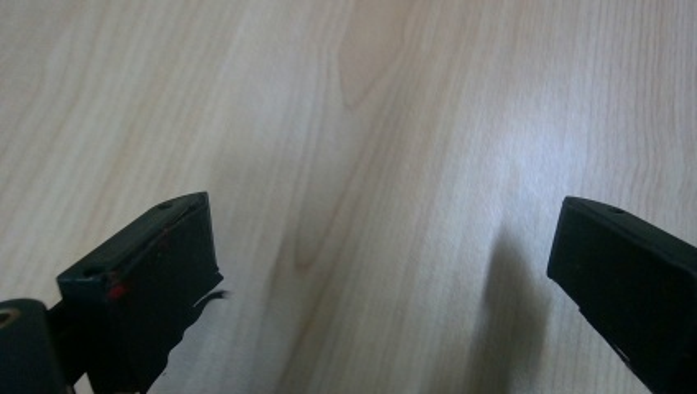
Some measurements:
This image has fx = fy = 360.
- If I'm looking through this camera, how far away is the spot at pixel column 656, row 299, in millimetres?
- ~63 mm
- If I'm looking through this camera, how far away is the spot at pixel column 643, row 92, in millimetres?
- ~123 mm
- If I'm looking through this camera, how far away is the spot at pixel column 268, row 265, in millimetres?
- ~117 mm
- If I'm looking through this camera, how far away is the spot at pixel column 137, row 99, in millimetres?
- ~141 mm
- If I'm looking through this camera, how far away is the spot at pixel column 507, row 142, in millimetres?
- ~122 mm
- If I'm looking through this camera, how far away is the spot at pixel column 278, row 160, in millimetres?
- ~127 mm
